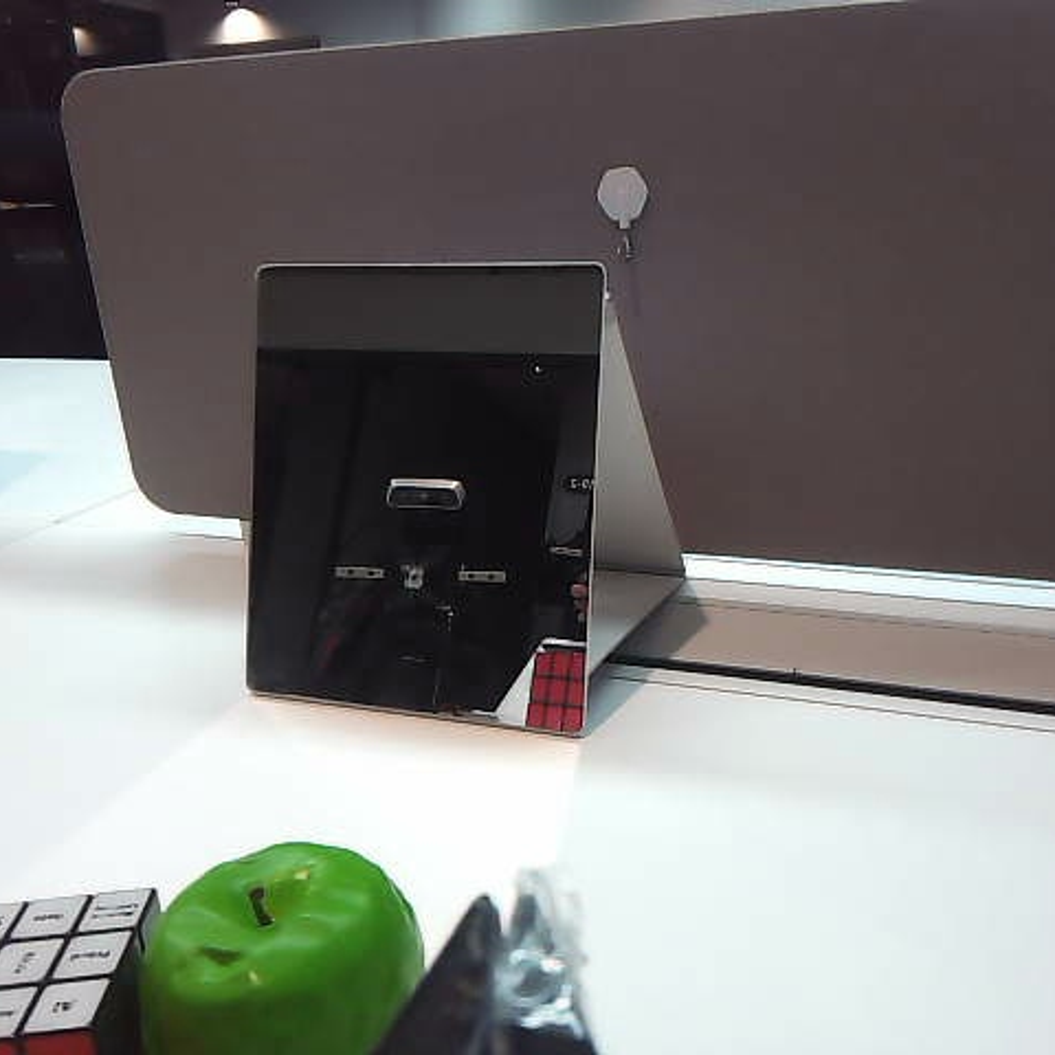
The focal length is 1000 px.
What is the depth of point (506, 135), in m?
0.616
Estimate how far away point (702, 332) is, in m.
0.625
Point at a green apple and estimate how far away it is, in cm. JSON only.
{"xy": [286, 954], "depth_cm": 26.6}
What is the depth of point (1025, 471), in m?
0.598
